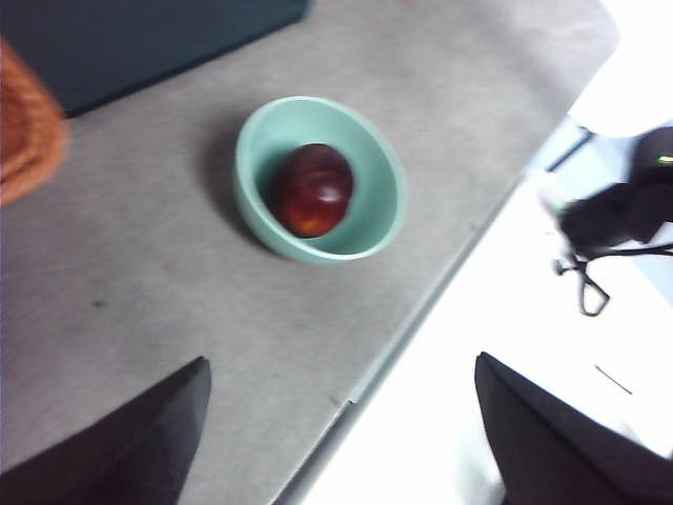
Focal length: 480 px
Sorting detections by x ascending, would the brown wicker basket at (32, 121) come before or after an object sitting exactly at the image centre?
before
Compared with the spot now at the image centre, does the brown wicker basket at (32, 121) slip out of the picture later or earlier when the camera turns right?
earlier
